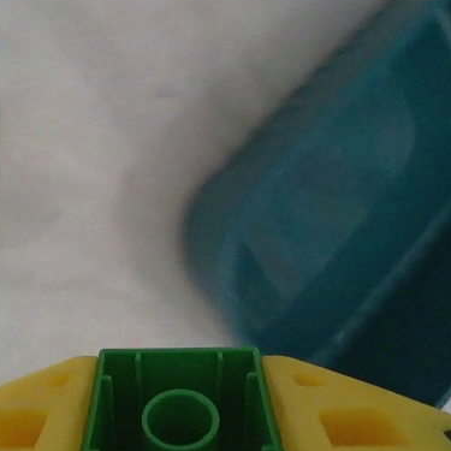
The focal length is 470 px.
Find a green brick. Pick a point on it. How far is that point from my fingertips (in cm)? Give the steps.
Where the fingertips would meet: pixel (181, 383), depth ≈ 9.3 cm
Green brick: pixel (179, 419), depth ≈ 8.3 cm
Ahead = object depth - fingertip depth = 8.3 - 9.3 = -1.0 cm
Right of the fingertips ≈ 0.0 cm
Down from the fingertips ≈ 0.3 cm
Distance = √(ahead² + right² + down²) = √((-1.0)² + 0.0² + 0.3²) = 1.0 cm
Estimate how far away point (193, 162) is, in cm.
22.9
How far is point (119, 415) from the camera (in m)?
0.088
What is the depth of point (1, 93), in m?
0.190
